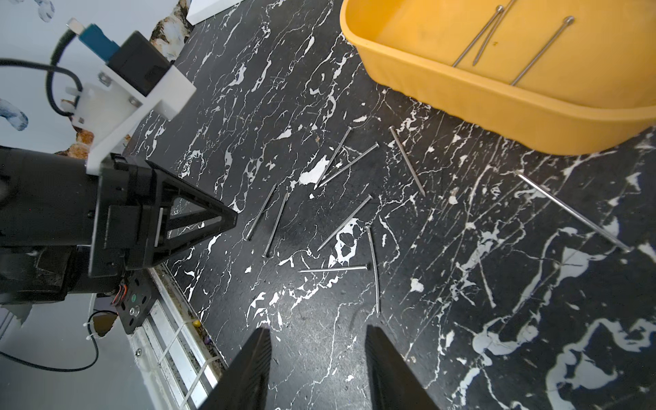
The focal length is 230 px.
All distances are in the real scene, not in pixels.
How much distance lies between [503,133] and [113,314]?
0.549m

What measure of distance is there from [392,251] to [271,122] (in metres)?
0.229

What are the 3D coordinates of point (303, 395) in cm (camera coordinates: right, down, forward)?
(-1.3, 16.0, 20.9)

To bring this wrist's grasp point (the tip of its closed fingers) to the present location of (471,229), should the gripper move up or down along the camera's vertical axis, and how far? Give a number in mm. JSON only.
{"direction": "up", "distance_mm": 34}

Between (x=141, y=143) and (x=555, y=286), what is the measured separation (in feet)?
2.117

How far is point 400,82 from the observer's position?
21.5cm

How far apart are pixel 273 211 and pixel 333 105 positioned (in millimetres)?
141

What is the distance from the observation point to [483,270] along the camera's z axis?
0.174m

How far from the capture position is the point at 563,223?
0.161m

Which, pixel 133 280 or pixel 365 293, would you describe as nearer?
pixel 365 293

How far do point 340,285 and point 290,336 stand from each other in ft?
0.230

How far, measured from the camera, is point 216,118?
1.259 ft

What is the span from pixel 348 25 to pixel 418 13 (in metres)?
0.102

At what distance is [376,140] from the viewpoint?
9.51 inches

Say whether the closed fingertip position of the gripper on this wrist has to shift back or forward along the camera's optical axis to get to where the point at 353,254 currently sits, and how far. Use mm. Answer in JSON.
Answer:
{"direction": "forward", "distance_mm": 127}

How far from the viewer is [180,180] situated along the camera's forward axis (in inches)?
7.89

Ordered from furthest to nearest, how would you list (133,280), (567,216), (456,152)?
(133,280) > (456,152) > (567,216)

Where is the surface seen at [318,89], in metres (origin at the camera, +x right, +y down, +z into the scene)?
(0.001, -0.143, 0.298)

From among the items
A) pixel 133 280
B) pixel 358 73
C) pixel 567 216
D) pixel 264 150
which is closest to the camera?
pixel 567 216

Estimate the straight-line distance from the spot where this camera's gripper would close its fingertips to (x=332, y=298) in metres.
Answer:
0.130

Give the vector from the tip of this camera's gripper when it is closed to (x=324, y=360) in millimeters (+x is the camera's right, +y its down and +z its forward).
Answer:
(6, 79, 114)

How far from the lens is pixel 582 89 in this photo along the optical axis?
172 millimetres

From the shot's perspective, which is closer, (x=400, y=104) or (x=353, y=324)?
(x=353, y=324)

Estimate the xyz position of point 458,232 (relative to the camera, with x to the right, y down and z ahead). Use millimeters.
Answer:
(115, 19, 188)

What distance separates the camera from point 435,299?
0.183 metres

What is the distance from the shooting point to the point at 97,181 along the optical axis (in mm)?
163

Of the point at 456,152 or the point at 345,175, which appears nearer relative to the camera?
the point at 456,152
